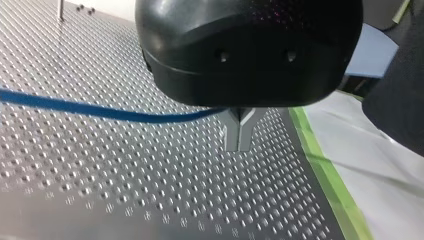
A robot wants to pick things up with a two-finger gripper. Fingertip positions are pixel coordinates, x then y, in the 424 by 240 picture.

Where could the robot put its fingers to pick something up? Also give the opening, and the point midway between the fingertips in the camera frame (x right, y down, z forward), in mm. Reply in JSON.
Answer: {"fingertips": [[96, 126], [103, 111]], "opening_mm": 41, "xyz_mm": [-162, -15, 428]}

